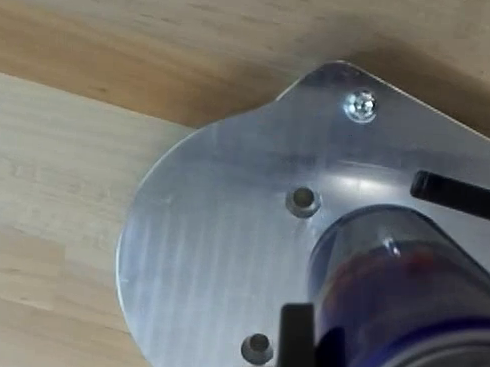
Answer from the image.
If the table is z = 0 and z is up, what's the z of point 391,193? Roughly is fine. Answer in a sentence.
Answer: It's 2 cm up.
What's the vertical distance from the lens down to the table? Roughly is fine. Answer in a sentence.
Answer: The camera is at 33 cm.
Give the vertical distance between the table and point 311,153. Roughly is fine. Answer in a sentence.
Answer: Its height is 2 cm.
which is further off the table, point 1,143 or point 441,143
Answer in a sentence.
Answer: It's point 441,143.
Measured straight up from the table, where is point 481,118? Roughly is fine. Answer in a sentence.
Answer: It's 0 cm up.
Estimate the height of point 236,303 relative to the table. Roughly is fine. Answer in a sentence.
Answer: Its height is 2 cm.
